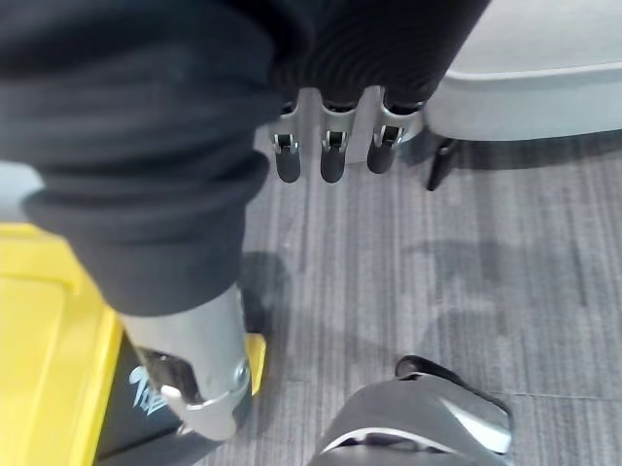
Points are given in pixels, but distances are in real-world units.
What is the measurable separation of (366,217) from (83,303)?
53.1cm

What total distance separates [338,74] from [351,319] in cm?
57.7

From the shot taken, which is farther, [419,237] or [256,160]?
[419,237]

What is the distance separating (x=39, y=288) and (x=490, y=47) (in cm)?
52.8

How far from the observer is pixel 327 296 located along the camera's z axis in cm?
64.0

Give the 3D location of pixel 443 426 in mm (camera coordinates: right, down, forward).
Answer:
(117, 153, 243)

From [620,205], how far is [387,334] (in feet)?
1.545

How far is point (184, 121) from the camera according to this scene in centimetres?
4.5

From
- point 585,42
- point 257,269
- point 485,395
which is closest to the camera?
point 585,42

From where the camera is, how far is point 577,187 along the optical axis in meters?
0.539

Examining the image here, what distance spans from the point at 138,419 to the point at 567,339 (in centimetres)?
64.2

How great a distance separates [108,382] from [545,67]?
0.508 meters

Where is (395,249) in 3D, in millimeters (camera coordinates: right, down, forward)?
(195, 12, 619)

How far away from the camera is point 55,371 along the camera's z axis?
0.271 metres

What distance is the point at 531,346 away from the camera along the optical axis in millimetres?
499

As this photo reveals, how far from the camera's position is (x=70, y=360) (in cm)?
27.1

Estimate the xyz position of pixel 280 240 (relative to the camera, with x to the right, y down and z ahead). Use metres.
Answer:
(-0.054, -0.007, 0.724)

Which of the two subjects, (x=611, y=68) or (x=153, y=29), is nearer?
(x=153, y=29)

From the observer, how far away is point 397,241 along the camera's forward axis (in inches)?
24.49

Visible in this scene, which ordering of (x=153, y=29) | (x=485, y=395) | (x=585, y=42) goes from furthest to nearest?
(x=485, y=395), (x=585, y=42), (x=153, y=29)

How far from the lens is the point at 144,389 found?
314 mm

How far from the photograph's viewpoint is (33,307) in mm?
303

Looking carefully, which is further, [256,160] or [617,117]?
[617,117]
